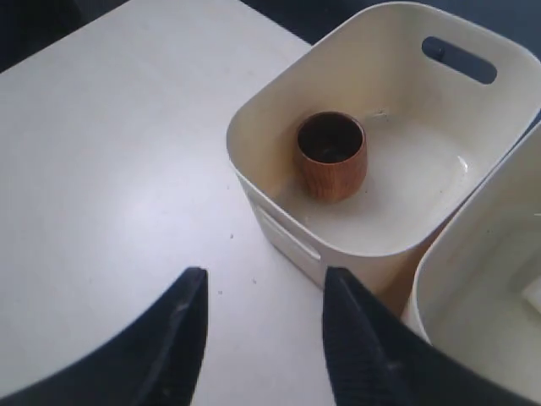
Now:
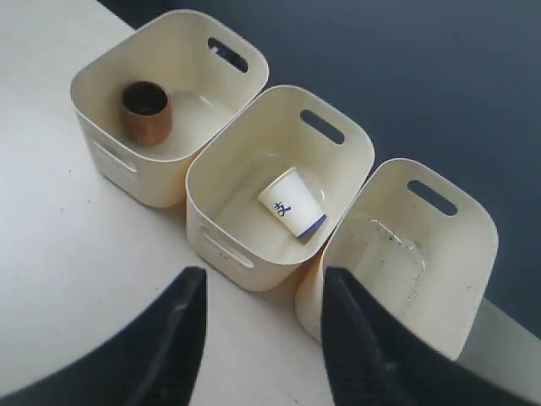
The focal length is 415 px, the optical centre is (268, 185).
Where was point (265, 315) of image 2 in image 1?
out of view
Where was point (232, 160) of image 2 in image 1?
[474, 225]
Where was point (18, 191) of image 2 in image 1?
[173, 264]
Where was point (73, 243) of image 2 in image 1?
[236, 346]
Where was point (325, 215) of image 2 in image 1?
out of view
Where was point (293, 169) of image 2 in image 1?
out of view
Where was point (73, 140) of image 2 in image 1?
[239, 193]
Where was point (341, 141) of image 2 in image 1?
out of view
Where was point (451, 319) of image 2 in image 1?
out of view
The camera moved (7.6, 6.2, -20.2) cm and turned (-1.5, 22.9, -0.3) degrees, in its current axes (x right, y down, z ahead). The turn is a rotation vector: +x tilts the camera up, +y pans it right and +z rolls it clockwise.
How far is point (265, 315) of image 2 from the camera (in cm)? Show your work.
Same point in image 1: out of view, so can't triangulate
Estimated depth ≈ 55.6 cm
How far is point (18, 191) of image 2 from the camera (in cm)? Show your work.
Same point in image 1: (173, 264)
Lens distortion: small
Corrected for the turn = (173, 264) rotated by (1.5, -22.9, 0.3) degrees = (-31, 266)
Shift in y = 266 − 191 = 75 px
Pixels from centre = 266 − 185 = 81 px
Depth = (focal length × move down − pixels from centre × move ahead) ÷ shift = (415 × 6.2 − 81 × (-20.2)) ÷ 75 = (2573 − (-1636.2)) ÷ 75 = 4209.2 ÷ 75 = 56.1 cm
